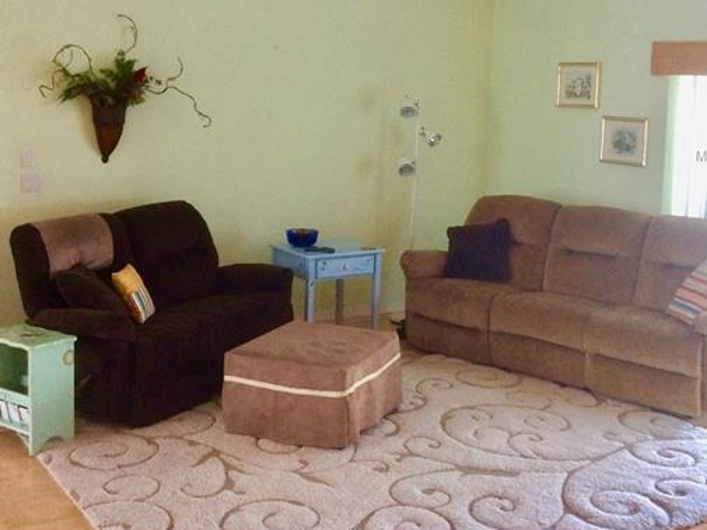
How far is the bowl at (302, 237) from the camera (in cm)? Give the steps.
Edges: (285, 236), (319, 237)
Actual span ≈ 22.9 cm
Span in pixels = √((319 − 285)² + (237 − 236)²) = 34 px
Focal length ≈ 990 px
Depth = focal length × actual span ÷ span in pixels = 990 × 22.9 ÷ 34 = 666.8 cm
